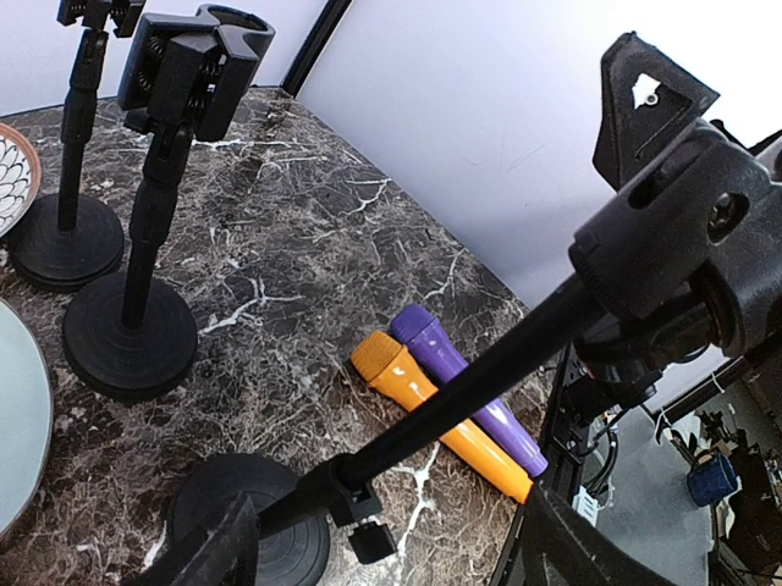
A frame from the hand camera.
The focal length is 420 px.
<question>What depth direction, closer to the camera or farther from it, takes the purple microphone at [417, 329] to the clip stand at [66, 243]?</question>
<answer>closer</answer>
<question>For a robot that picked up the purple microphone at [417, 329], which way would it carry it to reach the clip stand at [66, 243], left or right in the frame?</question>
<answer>left</answer>
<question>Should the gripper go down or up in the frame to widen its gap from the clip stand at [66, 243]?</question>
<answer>down</answer>
